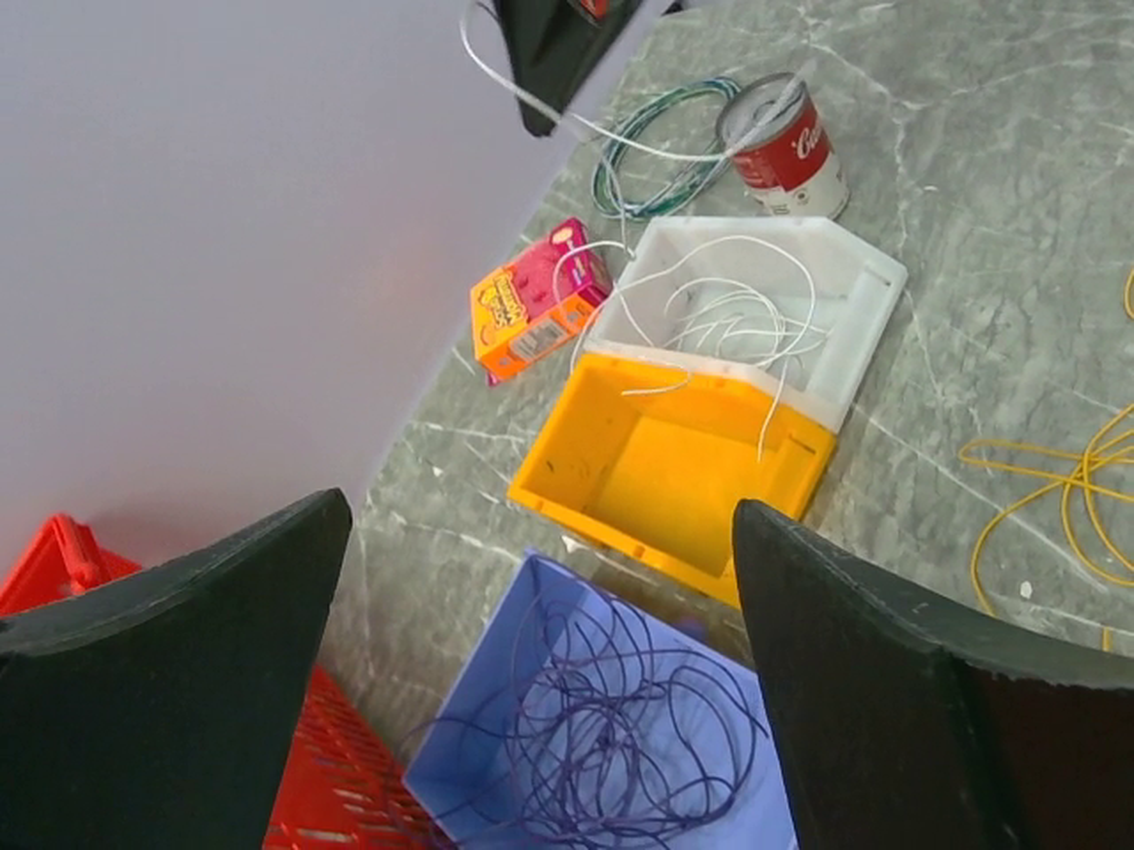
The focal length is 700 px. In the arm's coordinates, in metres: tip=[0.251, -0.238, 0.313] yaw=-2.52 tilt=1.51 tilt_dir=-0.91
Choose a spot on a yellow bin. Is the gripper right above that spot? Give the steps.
Yellow bin: pixel (647, 473)
Spot straight below the gripper: (892, 746)
Gap right in the picture ~ -0.126 m
Gap up in the picture ~ 0.203 m
Picture right, in the arm's axes = (cos(yaw), sin(yaw)) = (cos(-2.52), sin(-2.52)) = (-0.813, -0.582)
Picture up, in the arm's axes = (-sin(yaw), cos(yaw)) = (0.582, -0.813)
Move = gap right * picture right + gap up * picture up = -0.126 * (-0.813, -0.582) + 0.203 * (0.582, -0.813) = (0.221, -0.092) m
New position = tip + move = (0.251, -0.238) + (0.221, -0.092) = (0.472, -0.330) m
Distance to move = sqrt(0.221**2 + (-0.092)**2) = 0.239 m
Lined up (within 0.02 m)? 0.239 >= 0.02, so no
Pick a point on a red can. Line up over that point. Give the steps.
Red can: pixel (789, 167)
Spot straight below the gripper: (892, 746)
Gap right in the picture ~ 0.041 m, ignoring height (the point only appears left of the landing spot because of the viewpoint)
Gap up in the picture ~ 0.361 m
Picture right, in the arm's axes = (cos(yaw), sin(yaw)) = (cos(-2.52), sin(-2.52)) = (-0.813, -0.582)
Picture up, in the arm's axes = (-sin(yaw), cos(yaw)) = (0.582, -0.813)
Move = gap right * picture right + gap up * picture up = 0.041 * (-0.813, -0.582) + 0.361 * (0.582, -0.813) = (0.177, -0.317) m
New position = tip + move = (0.251, -0.238) + (0.177, -0.317) = (0.428, -0.555) m
Distance to move = sqrt(0.177**2 + (-0.317)**2) = 0.363 m
Lined up to begin with (within 0.02 m)? 0.363 >= 0.02, so no
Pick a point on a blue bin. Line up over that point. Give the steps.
Blue bin: pixel (458, 765)
Spot straight below the gripper: (892, 746)
Gap right in the picture ~ -0.266 m
Gap up in the picture ~ 0.010 m, ignoring height (the point only appears below the landing spot because of the viewpoint)
Picture right, in the arm's axes = (cos(yaw), sin(yaw)) = (cos(-2.52), sin(-2.52)) = (-0.813, -0.582)
Picture up, in the arm's axes = (-sin(yaw), cos(yaw)) = (0.582, -0.813)
Move = gap right * picture right + gap up * picture up = -0.266 * (-0.813, -0.582) + 0.010 * (0.582, -0.813) = (0.222, 0.147) m
New position = tip + move = (0.251, -0.238) + (0.222, 0.147) = (0.473, -0.091) m
Distance to move = sqrt(0.222**2 + 0.147**2) = 0.266 m
Lined up to begin with (within 0.02 m)? 0.266 >= 0.02, so no
